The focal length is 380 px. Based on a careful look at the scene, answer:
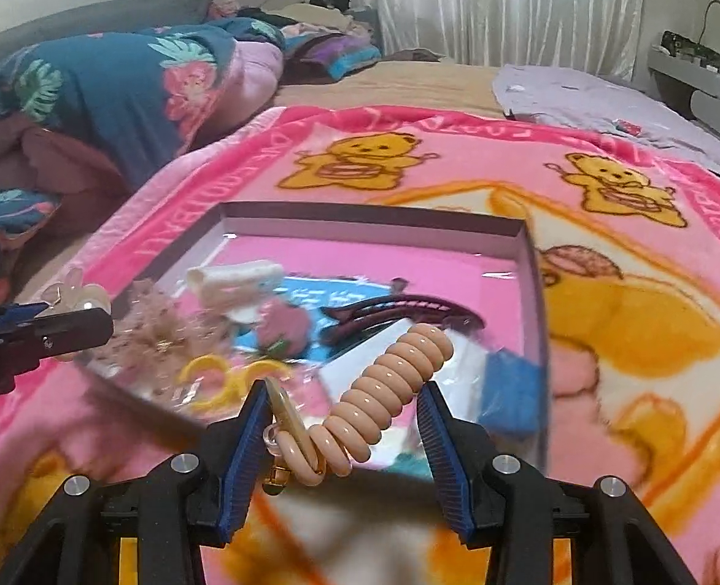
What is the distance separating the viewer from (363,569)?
0.140 metres

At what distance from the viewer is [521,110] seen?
62.7cm

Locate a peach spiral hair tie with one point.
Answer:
(384, 379)

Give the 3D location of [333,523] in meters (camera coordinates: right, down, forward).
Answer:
(-0.012, 0.114, 0.160)

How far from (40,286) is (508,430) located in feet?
1.852

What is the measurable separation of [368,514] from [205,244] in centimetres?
29.4

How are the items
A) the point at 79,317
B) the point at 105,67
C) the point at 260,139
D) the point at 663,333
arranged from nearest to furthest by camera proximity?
the point at 79,317
the point at 663,333
the point at 105,67
the point at 260,139

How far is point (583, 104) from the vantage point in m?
0.760

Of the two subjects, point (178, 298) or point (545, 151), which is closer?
point (178, 298)

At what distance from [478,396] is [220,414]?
14.4 cm

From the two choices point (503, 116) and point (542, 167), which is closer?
point (542, 167)

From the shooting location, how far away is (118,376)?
202 millimetres

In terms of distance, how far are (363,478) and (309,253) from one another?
0.224 m

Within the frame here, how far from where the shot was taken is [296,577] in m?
0.136

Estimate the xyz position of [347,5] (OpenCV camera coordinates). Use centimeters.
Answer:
(-6.6, -200.1, 206.4)

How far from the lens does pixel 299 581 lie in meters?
0.135

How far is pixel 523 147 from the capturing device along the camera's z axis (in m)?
0.515

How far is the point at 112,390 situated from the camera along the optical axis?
19.8 cm
